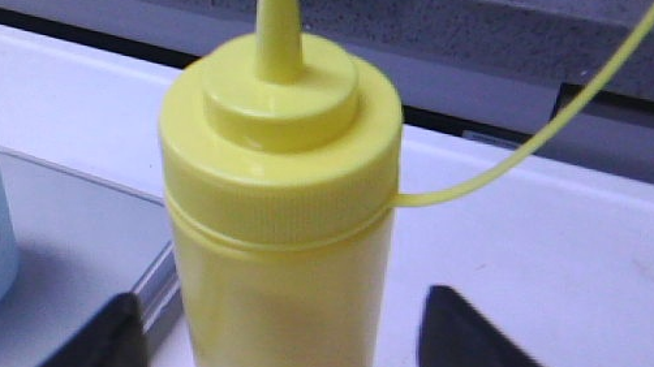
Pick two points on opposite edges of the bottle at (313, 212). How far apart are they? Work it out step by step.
Real size ~ 6.3 cm
Edge pixels: (174, 238), (414, 195)
Size in the image = sqrt((414 - 174)**2 + (238 - 195)**2) = 244 px
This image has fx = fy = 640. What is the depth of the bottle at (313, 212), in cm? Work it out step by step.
Distance from the camera = focal length * real size / size in the image = 640 * 6.3 / 244 = 16.5 cm
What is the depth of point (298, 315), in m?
0.174
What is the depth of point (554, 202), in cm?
36.6
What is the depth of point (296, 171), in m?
0.144
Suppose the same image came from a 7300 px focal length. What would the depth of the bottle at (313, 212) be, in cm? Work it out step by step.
Distance from the camera = focal length * real size / size in the image = 7300 * 6.3 / 244 = 188.5 cm
